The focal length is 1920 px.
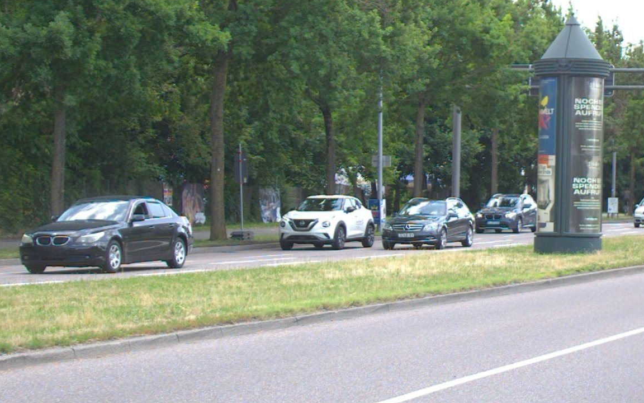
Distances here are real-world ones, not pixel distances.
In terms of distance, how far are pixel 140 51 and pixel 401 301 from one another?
25.4 meters

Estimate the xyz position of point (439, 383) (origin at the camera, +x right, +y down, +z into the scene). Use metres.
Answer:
(0.93, 1.43, 15.14)

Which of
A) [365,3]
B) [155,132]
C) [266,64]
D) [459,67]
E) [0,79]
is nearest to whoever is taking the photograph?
[0,79]

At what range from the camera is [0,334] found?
15828 millimetres

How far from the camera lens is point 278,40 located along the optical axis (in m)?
56.8

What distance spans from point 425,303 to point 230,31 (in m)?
25.1

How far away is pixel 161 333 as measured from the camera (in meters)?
17.4

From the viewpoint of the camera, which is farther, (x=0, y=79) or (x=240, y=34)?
(x=240, y=34)

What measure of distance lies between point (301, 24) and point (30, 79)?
8008 mm

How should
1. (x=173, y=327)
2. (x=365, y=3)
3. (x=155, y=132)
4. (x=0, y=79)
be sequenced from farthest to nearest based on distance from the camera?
(x=155, y=132)
(x=365, y=3)
(x=0, y=79)
(x=173, y=327)

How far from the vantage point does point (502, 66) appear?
74.1 metres

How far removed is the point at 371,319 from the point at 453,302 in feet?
11.7

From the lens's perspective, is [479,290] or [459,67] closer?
[479,290]

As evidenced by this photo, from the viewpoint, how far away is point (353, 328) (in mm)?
20253

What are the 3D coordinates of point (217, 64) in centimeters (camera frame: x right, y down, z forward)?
(-329, -425, 6035)

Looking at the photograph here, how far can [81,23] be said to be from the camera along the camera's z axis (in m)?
44.2

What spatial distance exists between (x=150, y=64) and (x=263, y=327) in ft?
94.0

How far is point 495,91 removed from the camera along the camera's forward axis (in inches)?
3046

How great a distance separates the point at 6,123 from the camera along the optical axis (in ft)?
177

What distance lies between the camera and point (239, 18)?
52640 mm

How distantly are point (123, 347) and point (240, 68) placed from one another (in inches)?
1595

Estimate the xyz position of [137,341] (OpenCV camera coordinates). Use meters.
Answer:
(-1.63, 1.22, 16.94)

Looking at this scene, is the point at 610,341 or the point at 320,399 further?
the point at 610,341
